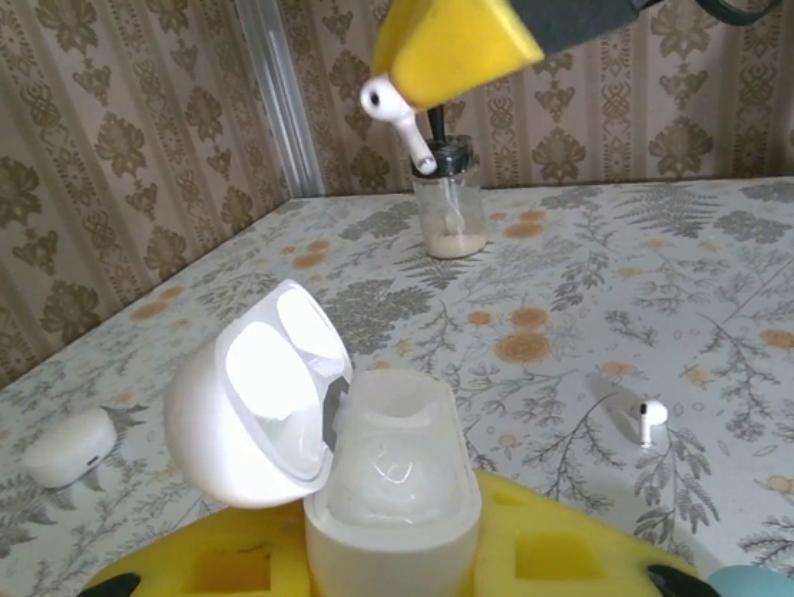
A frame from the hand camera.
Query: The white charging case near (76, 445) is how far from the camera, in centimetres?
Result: From the lens, the white charging case near (76, 445) is about 37.3 centimetres away.
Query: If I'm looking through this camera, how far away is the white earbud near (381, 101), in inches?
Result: Relative to the camera, the white earbud near (381, 101) sits at a depth of 6.6 inches.
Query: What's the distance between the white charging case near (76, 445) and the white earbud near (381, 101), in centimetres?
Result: The distance from the white charging case near (76, 445) to the white earbud near (381, 101) is 33.0 centimetres.
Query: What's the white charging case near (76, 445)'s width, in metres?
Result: A gripper closing on the white charging case near (76, 445) needs an opening of about 0.039 metres.
